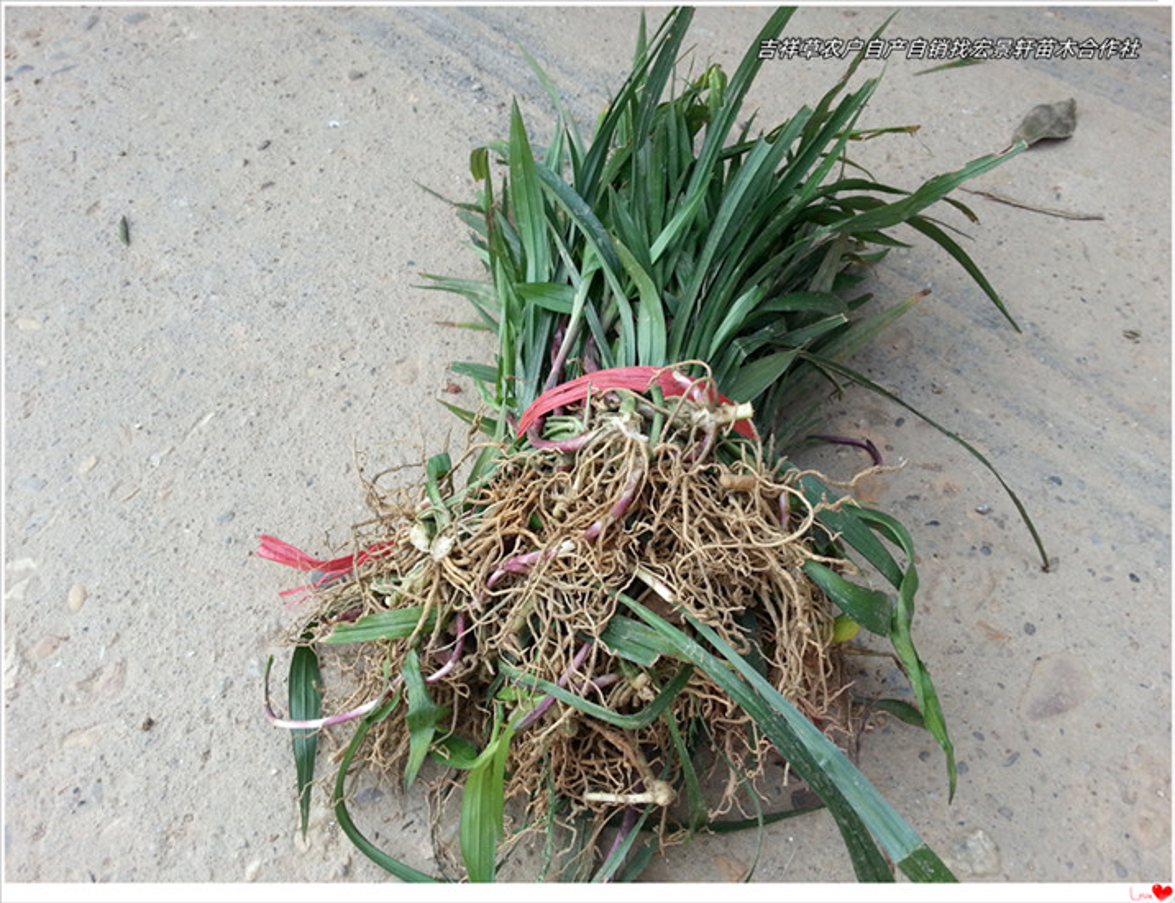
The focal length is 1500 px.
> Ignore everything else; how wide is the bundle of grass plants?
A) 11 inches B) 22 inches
A)
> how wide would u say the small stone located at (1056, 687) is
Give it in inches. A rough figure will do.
1 inch.
